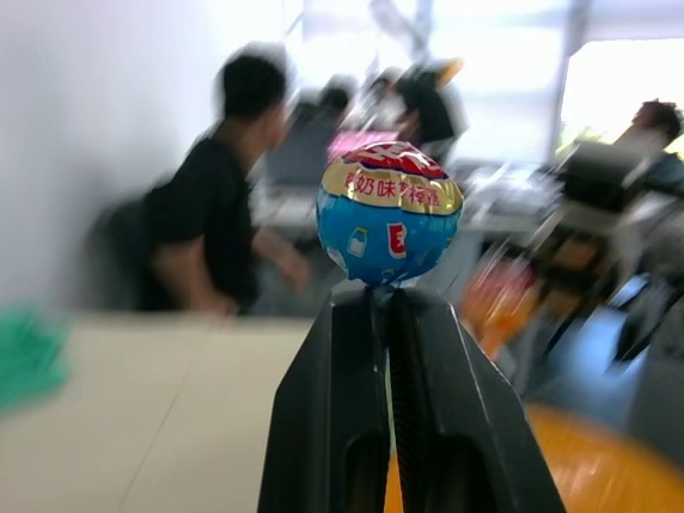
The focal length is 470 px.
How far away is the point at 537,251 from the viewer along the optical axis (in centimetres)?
32.8

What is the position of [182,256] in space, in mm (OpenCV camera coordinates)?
(-324, 0, 957)

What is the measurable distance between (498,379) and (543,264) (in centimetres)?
28.2

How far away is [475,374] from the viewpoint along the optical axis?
0.225 feet

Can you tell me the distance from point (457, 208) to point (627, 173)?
248 mm

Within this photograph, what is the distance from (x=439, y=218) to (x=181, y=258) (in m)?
0.934

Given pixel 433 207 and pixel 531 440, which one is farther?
pixel 433 207

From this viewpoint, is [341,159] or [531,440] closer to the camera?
[531,440]

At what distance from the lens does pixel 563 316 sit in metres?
0.325

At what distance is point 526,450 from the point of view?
6.0 centimetres

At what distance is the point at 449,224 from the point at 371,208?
16 mm

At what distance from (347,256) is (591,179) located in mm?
269

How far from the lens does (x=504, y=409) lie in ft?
0.209

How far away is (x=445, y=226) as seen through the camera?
9.1cm

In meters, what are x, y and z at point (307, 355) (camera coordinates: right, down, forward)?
(-0.006, 0.016, 0.076)

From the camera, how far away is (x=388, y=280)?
0.089 meters

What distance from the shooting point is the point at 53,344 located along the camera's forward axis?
59.8 cm

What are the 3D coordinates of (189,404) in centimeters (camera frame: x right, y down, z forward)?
(-17.1, 16.6, 52.7)

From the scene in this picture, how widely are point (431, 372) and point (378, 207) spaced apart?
1.29 inches

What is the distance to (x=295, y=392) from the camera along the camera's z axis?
0.068 metres
